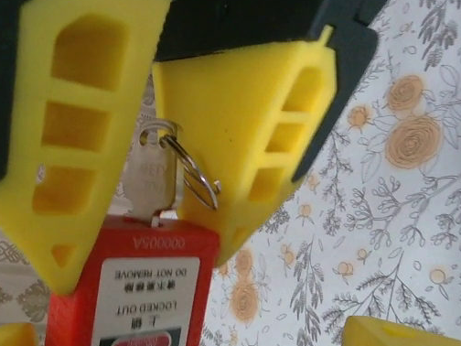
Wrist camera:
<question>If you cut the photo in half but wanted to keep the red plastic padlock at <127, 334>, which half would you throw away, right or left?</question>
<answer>right</answer>
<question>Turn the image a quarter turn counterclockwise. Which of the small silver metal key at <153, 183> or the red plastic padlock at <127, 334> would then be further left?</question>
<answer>the small silver metal key</answer>
